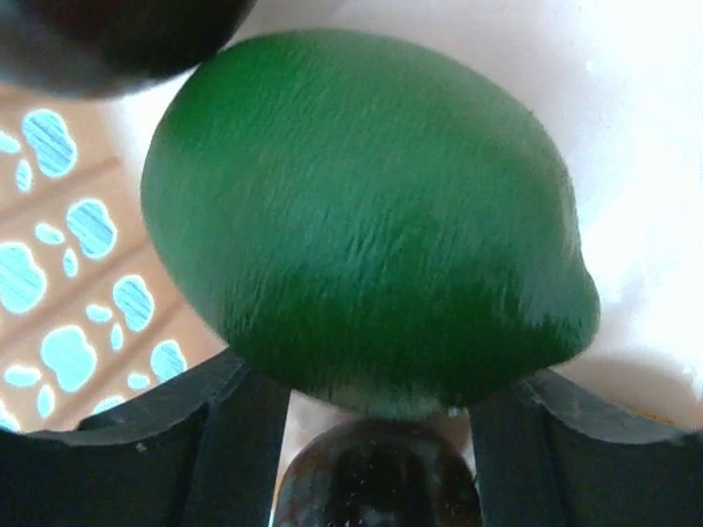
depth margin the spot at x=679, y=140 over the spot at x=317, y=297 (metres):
0.033
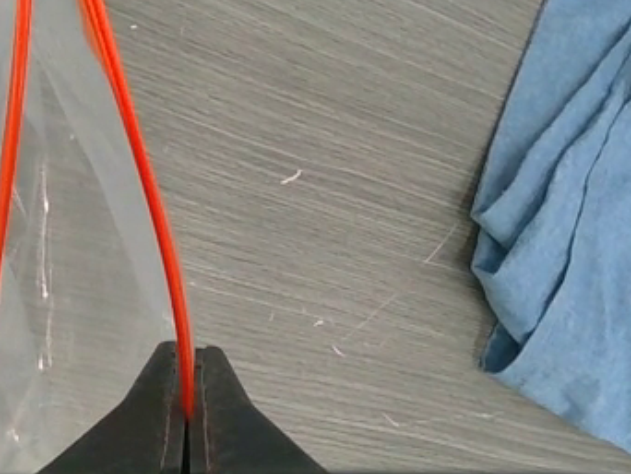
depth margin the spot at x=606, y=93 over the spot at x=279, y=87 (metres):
0.070
